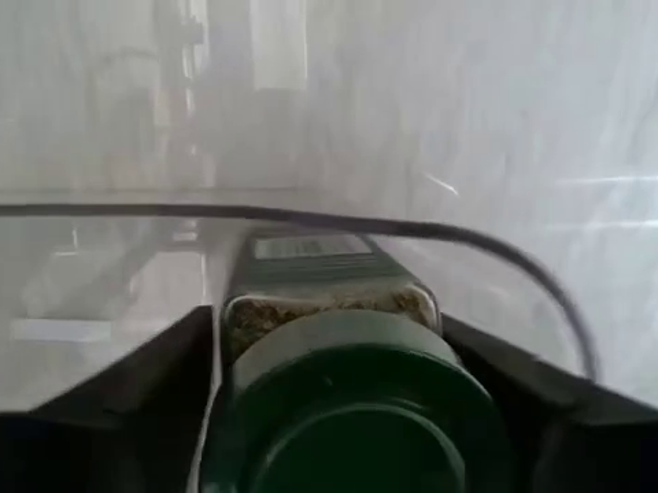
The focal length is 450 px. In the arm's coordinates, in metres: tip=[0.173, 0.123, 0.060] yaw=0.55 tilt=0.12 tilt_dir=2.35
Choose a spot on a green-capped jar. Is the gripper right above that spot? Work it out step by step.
Green-capped jar: at (343, 363)
Going straight down, the gripper lands at: (317, 323)
Offset right in the picture: about 0.001 m
Offset up in the picture: about 0.012 m, after correcting for the viewing angle (in raw pixels, the point is below the landing spot)
Picture right, in the arm's axes = (cos(yaw), sin(yaw)) = (cos(0.55), sin(0.55)) = (0.853, 0.523)
Picture up, in the arm's axes = (-sin(yaw), cos(yaw)) = (-0.523, 0.853)
Move = offset right * picture right + offset up * picture up = 0.001 * (0.853, 0.523) + 0.012 * (-0.523, 0.853) = (-0.005, 0.011) m
New position = tip + move = (0.173, 0.123) + (-0.005, 0.011) = (0.168, 0.134) m
Distance to move = sqrt((-0.005)^2 + 0.011^2) = 0.012 m
Lined up (within 0.02 m)? 0.012 < 0.02, so yes
